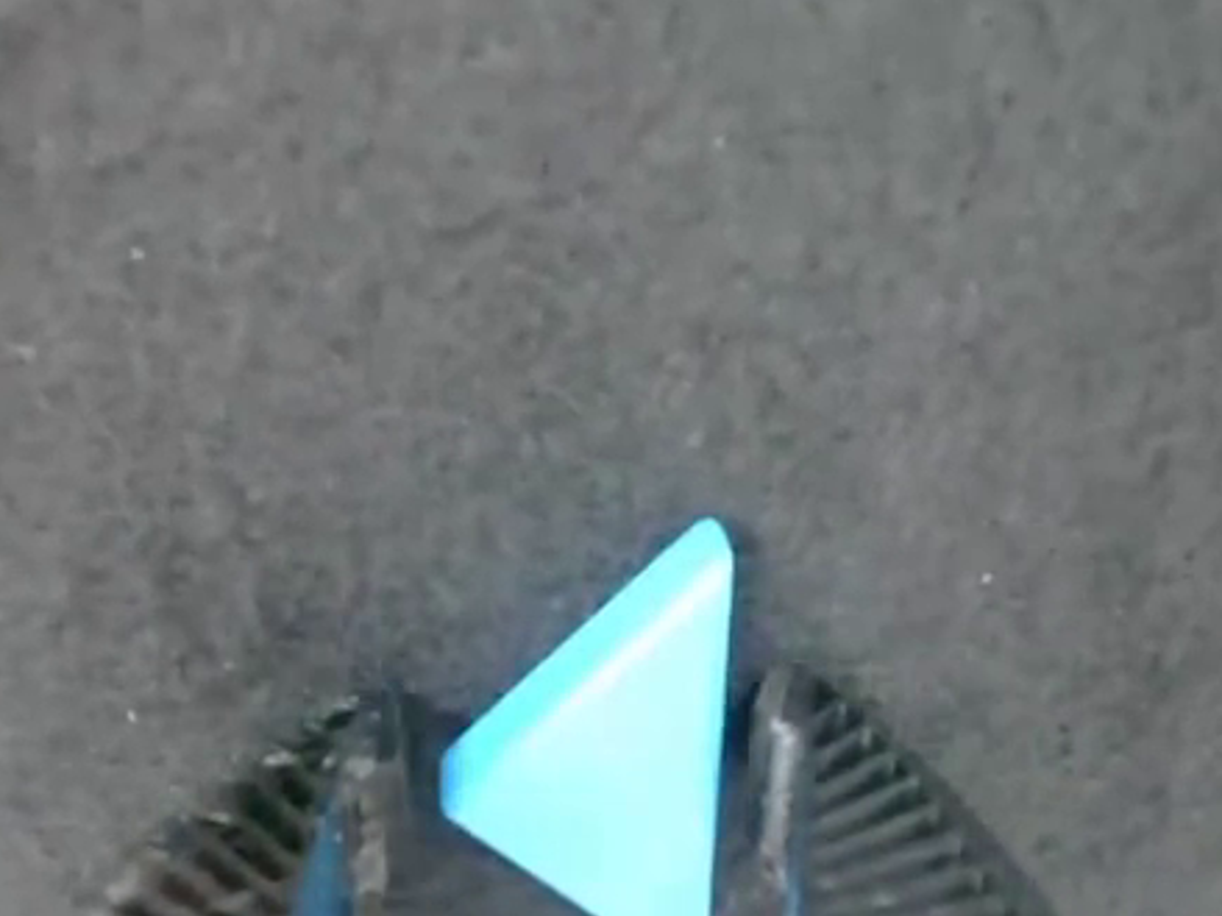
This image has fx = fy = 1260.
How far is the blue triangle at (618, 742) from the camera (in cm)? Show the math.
Actual size ~ 2.4 cm
Opposite edges: (466, 731), (721, 751)
Apparent size = sqrt((721 - 466)**2 + (751 - 731)**2) = 256 px
Depth = focal length * actual size / apparent size = 1260 * 2.4 / 256 = 11.8 cm
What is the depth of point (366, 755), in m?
0.114
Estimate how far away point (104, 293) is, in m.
0.099
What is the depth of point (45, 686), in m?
0.115
